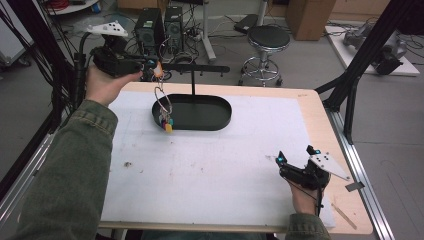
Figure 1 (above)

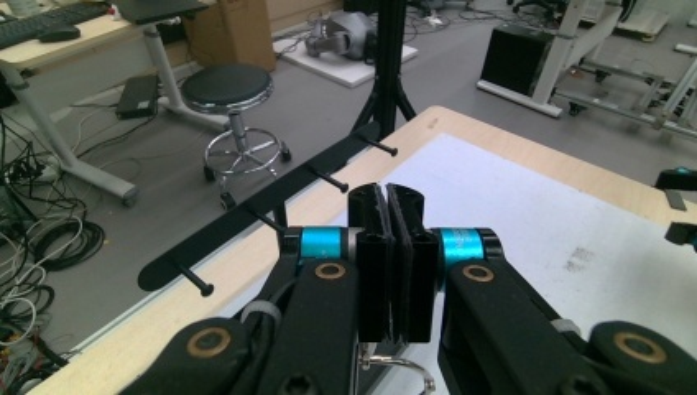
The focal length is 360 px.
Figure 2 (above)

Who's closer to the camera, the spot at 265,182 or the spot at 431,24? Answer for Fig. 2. The spot at 265,182
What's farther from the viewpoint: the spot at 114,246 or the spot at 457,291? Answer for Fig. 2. The spot at 114,246
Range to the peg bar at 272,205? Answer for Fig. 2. Approximately 0.29 meters
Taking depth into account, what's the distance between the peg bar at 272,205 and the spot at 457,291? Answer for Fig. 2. Approximately 0.24 meters
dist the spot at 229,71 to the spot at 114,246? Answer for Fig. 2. Approximately 0.78 meters
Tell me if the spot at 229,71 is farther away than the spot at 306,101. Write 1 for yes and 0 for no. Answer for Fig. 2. 0
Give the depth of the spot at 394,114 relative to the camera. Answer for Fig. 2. Approximately 1.66 meters
